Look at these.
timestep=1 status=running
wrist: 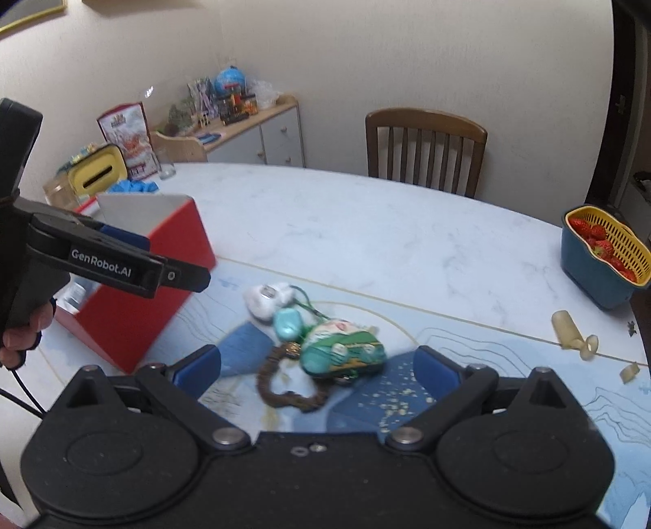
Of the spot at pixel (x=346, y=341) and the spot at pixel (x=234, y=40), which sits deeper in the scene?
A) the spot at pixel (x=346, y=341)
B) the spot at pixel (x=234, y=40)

B

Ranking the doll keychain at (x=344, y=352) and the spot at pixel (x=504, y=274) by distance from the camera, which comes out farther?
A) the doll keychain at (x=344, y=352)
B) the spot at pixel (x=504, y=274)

B

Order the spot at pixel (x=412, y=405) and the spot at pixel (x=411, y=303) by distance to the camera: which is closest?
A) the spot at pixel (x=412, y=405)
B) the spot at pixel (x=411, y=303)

A

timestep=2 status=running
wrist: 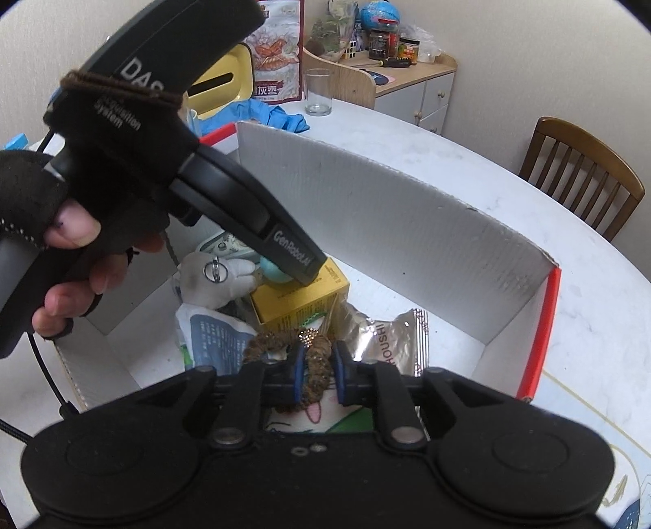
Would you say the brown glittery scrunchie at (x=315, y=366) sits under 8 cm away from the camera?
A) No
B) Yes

A

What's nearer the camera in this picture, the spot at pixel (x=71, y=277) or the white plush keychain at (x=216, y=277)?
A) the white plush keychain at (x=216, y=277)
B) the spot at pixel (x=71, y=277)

B

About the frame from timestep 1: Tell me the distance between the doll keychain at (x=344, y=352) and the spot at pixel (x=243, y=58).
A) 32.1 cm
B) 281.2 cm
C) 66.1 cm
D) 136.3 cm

D

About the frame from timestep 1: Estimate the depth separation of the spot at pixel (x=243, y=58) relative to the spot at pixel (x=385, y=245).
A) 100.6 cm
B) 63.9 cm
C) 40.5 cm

B

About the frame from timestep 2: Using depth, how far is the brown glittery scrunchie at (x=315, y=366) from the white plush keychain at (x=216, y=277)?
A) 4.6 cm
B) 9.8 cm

B

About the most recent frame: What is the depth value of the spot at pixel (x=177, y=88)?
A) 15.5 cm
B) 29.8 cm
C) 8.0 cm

C

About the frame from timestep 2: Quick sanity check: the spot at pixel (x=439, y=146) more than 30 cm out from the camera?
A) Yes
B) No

A

